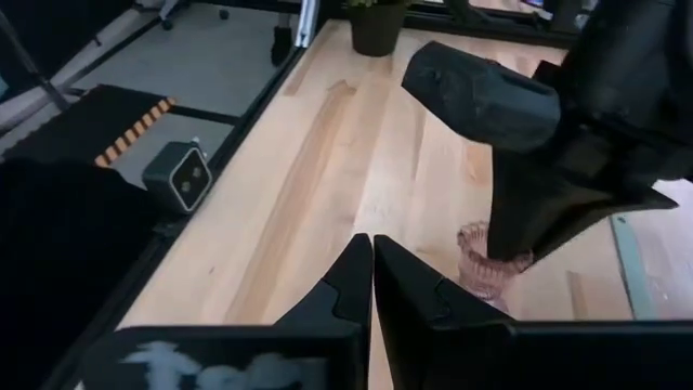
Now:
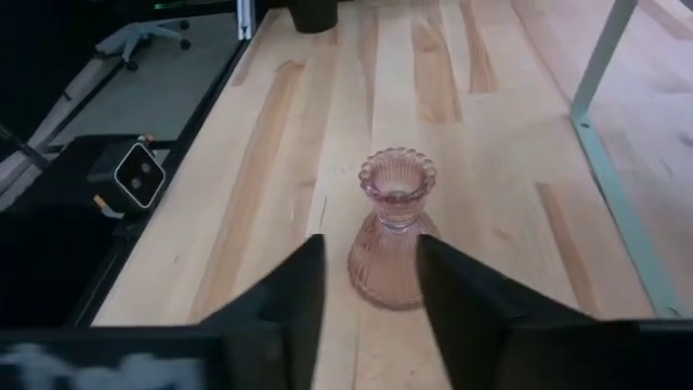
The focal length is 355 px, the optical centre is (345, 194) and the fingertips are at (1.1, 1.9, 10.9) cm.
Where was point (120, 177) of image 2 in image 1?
[174, 179]
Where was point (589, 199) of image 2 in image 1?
[614, 296]
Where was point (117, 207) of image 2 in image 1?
[164, 205]
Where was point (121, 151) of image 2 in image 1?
[179, 153]
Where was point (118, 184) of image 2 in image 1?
[171, 186]
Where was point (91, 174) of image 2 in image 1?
[149, 174]
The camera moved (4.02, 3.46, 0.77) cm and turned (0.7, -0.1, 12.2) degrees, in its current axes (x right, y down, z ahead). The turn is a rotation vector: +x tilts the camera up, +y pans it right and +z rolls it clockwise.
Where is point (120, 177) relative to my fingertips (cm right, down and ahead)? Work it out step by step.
Match in image 1: (174, 179)
Lens distortion: small
With the camera's turn undone = (174, 179) rotated by (-0.7, 0.1, -12.2) degrees = (176, 220)
Shift in x = 176 - 120 = 56 px
Pixels from centre = 176 - 345 = -169 px
Depth = (focal length · move right - pixels from centre · move ahead) / shift = (355 · 4.02 - (-169) · 0.77) / 56 = (1427.1 - (-130.13)) / 56 = 1557.23 / 56 = 27.8 cm
Right of the camera = (x - centre x) · depth / focal length = (120 - 345) · 27.8 / 355 = -17.6 cm
Down from the camera = (y - centre y) · depth / focal length = (177 - 194) · 27.8 / 355 = -1.3 cm
Offset = (right, down, depth) - fingertips = (-17.6, -1.3, 27.8) - (1.1, 1.9, 10.9) = (-18.7, -3.2, 16.9) cm
Would closing now pinch that exact spot? no
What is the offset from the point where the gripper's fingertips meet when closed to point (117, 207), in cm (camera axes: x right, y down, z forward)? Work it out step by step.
Match in image 1: (164, 205)
Lens distortion: small
With the camera's turn undone = (164, 205) rotated by (-0.7, 0.1, -12.2) degrees = (171, 247)
Shift in x = 171 - 117 = 54 px
Pixels from centre = 171 - 345 = -174 px
Depth = (focal length · move right - pixels from centre · move ahead) / shift = (355 · 4.02 - (-174) · 0.77) / 54 = (1427.1 - (-133.98)) / 54 = 1561.08 / 54 = 28.9 cm
Right of the camera = (x - centre x) · depth / focal length = (117 - 345) · 28.9 / 355 = -18.6 cm
Down from the camera = (y - centre y) · depth / focal length = (207 - 194) · 28.9 / 355 = 1.1 cm
Offset = (right, down, depth) - fingertips = (-18.6, 1.1, 28.9) - (1.1, 1.9, 10.9) = (-19.7, -0.8, 18.0) cm
Would closing now pinch that exact spot? no
